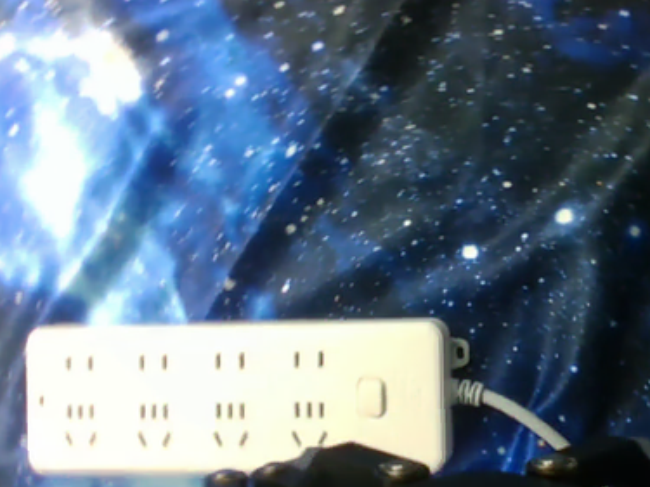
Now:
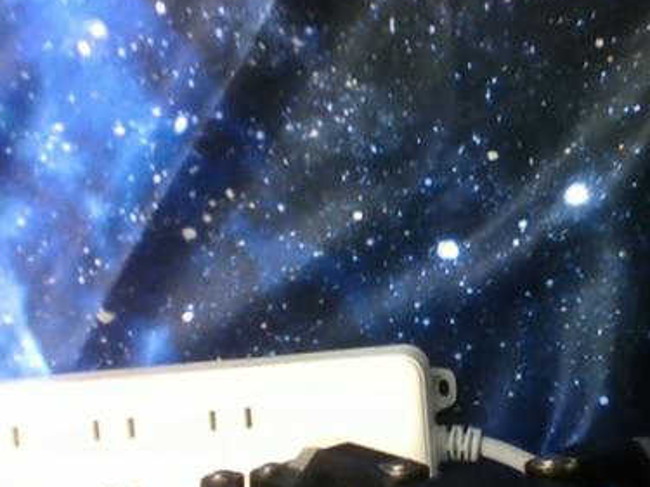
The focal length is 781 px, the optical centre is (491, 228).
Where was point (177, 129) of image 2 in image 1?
[288, 154]
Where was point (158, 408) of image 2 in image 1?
[258, 348]
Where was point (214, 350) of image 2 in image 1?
[301, 314]
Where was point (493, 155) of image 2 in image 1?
[507, 184]
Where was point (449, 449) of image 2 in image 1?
[459, 395]
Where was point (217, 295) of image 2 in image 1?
[306, 274]
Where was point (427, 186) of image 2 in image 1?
[458, 204]
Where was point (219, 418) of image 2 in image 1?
[301, 358]
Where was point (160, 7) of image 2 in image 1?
[283, 67]
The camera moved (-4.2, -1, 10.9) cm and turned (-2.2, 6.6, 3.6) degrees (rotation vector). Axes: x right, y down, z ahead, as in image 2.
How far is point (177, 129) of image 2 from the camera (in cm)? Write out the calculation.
Same point in image 1: (288, 154)
Lens distortion: small
With the camera's turn undone = (288, 154) rotated by (2.2, -6.6, -3.6) degrees = (182, 137)
Disparity in y = 137 - 129 = 8 px, too small to triangulate
Estimated depth ≈ 30.7 cm
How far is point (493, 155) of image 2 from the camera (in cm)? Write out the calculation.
Same point in image 1: (507, 184)
Lens distortion: small
With the camera's turn undone = (507, 184) rotated by (2.2, -6.6, -3.6) degrees = (413, 155)
Disparity in x = 413 - 493 = -80 px
Pixels from centre = 413 - 491 = -78 px
Depth = (focal length × move right - pixels from centre × move ahead) / disparity = (781 × (-4.2) - (-78) × 10.9) / (-80) = (-3280.2 - (-850.2)) / (-80) = -2430 / (-80) = 30.4 cm
